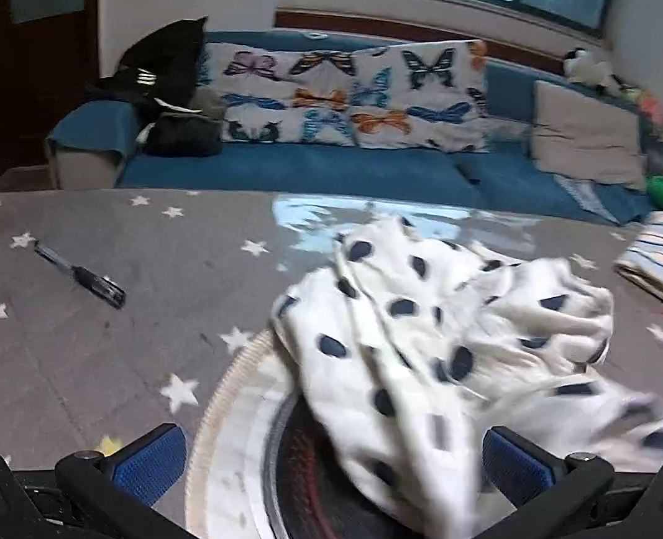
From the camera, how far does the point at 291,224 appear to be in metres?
0.452

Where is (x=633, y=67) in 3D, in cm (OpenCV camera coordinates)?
(176.7, -125.3, 212.5)

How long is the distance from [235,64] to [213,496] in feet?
5.632

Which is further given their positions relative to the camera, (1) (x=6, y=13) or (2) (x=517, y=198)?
(1) (x=6, y=13)

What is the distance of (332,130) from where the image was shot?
1.627 meters

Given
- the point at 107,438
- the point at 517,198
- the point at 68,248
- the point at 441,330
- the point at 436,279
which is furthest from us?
the point at 517,198

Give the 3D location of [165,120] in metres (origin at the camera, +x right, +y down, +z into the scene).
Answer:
(-0.512, -0.470, 1.326)

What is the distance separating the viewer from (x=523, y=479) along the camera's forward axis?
10.4cm

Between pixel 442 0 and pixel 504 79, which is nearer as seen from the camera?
pixel 504 79

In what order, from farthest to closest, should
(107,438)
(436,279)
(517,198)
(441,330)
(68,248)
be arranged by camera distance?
(517,198)
(68,248)
(436,279)
(441,330)
(107,438)

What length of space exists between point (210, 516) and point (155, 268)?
0.226m

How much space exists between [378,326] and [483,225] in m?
0.264

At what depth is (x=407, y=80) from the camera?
5.584ft

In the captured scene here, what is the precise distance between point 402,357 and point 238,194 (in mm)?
304

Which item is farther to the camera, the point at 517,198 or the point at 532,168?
the point at 532,168

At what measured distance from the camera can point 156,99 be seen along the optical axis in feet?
4.341

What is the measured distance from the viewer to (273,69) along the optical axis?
5.401ft

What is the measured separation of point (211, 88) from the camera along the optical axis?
5.345ft

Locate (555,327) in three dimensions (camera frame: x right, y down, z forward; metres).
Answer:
(0.131, 0.032, 0.246)

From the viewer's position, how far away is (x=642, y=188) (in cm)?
170.2

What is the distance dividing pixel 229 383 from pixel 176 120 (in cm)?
125.5

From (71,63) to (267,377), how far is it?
7.461 ft

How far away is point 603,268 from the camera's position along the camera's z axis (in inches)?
18.02
